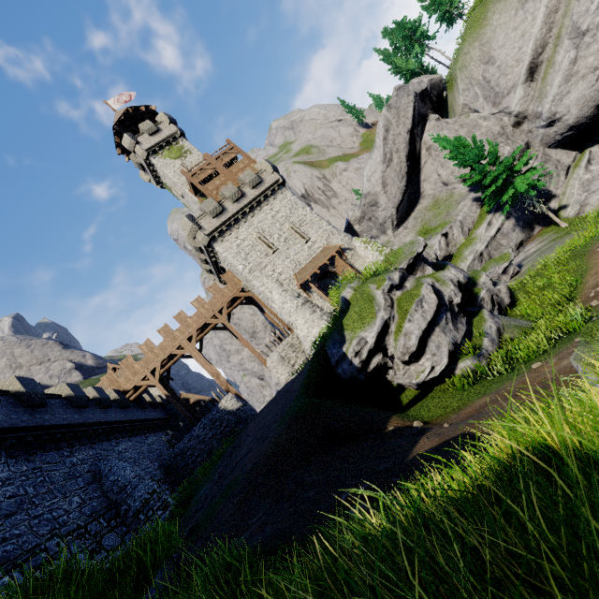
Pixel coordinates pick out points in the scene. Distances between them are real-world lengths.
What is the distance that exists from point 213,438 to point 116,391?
9.21 m

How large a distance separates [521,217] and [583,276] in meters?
15.1

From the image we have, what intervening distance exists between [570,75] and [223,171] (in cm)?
3224

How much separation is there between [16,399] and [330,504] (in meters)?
18.0

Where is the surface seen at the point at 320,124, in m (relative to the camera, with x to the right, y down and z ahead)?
(5.19, -43.29, 73.88)

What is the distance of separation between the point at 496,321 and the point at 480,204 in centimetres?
2069

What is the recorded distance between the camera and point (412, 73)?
54.2 m

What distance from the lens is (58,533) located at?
11.9 metres

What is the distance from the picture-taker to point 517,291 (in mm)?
19156

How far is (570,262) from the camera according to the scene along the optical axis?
17609mm

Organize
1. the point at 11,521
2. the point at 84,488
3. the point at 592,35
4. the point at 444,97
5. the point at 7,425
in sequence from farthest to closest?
1. the point at 444,97
2. the point at 592,35
3. the point at 84,488
4. the point at 7,425
5. the point at 11,521

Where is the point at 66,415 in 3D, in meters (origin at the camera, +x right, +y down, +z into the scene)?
(-13.81, 6.86, 17.78)

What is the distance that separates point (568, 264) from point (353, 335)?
1525 centimetres

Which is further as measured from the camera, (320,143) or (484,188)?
(320,143)

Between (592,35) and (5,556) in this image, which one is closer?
(5,556)

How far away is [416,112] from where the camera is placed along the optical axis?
3344 cm

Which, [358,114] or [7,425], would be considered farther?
[358,114]

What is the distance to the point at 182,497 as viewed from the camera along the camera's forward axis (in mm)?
17891

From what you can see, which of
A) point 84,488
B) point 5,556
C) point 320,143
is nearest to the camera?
point 5,556

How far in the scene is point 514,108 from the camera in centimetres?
2880

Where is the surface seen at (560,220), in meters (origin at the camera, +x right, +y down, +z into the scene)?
(22.11, -6.71, 25.41)

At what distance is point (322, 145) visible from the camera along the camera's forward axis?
214ft

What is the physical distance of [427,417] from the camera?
9.98 metres
